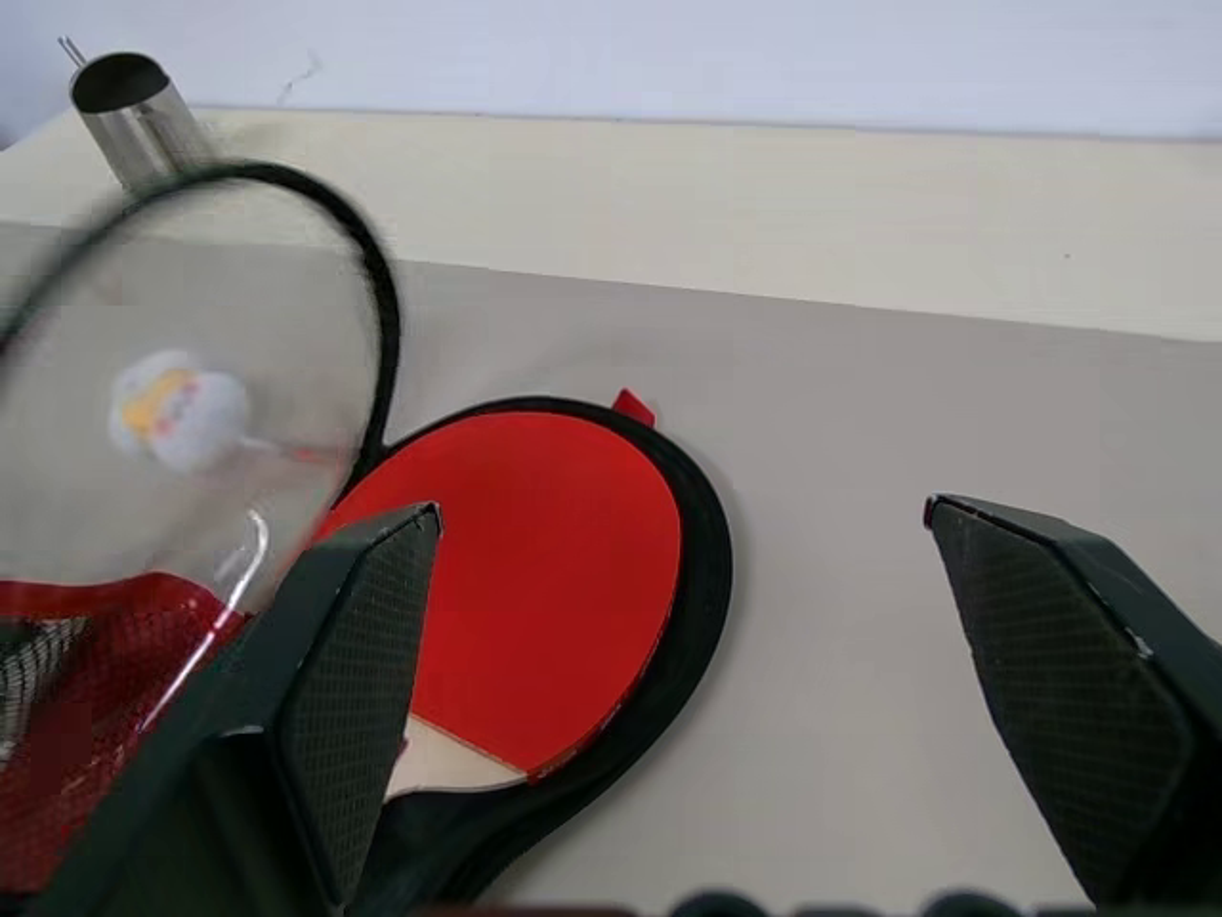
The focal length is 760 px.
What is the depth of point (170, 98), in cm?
56.3
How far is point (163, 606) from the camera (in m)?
0.311
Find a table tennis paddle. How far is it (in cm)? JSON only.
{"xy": [587, 491], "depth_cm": 31.7}
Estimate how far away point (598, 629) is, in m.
0.277
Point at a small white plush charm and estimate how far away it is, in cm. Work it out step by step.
Pixel: (180, 411)
Endpoints: (113, 386), (245, 435)
Size in pixels = sqrt((245 - 113)^2 + (435 - 386)^2) = 141 px
Actual size ≈ 6.8 cm
Distance from the camera = focal length * actual size / size in pixels = 760 * 6.8 / 141 = 36.7 cm
